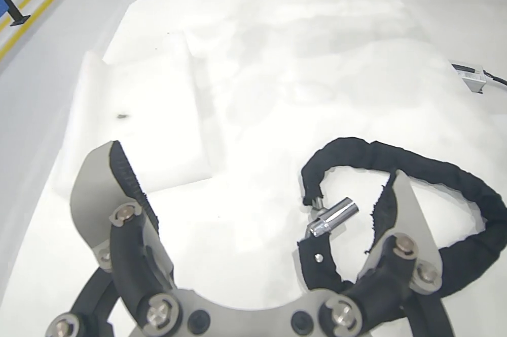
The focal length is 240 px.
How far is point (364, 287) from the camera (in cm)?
7.0
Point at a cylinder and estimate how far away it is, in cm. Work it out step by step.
Location: (334, 218)
Opposite edges: (311, 232), (354, 202)
Span in pixels = √((354 − 311)² + (232 − 202)²) = 52 px
Actual span ≈ 5.0 cm
Distance from the camera = focal length × actual span / span in pixels = 240 × 5.0 / 52 = 23.1 cm
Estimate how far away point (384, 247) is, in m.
0.082
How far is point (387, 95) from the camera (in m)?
0.350
